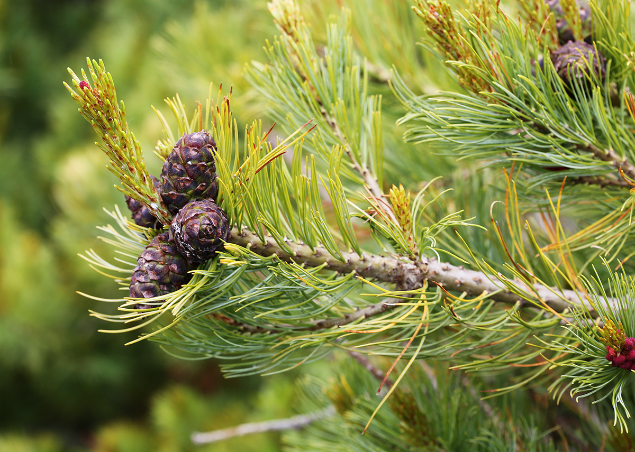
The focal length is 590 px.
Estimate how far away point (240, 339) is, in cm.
40.9
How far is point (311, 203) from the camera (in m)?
0.37
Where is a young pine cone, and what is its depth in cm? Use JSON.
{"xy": [190, 171], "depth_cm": 35.5}
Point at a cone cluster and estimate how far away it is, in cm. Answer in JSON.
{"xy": [187, 221], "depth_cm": 34.2}
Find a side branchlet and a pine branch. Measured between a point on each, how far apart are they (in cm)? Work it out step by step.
Side branchlet: at (115, 136), depth ≈ 33.5 cm
Pine branch: at (407, 275), depth ≈ 39.0 cm
Offset in the image plane ≈ 19.4 cm
Depth offset = 39.0 - 33.5 = 5.5 cm
Straight-line distance = sqrt(offset in the image plane^2 + depth offset^2) = sqrt(19.4^2 + 5.5^2) = 20.2 cm
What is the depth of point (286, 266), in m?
0.37
